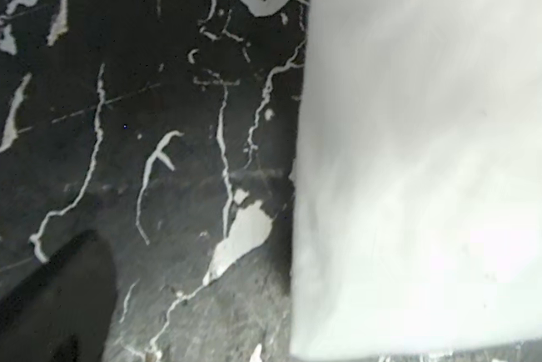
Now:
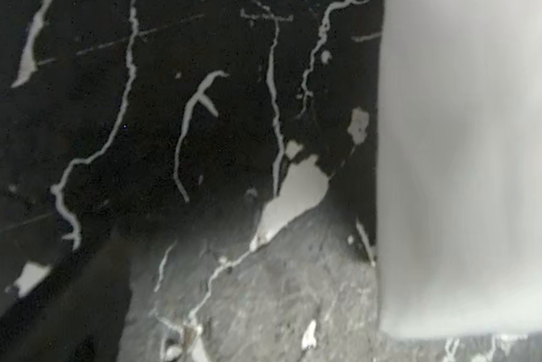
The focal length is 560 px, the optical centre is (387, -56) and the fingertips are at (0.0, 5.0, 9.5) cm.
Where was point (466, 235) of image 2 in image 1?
[366, 272]
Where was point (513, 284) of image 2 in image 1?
[410, 313]
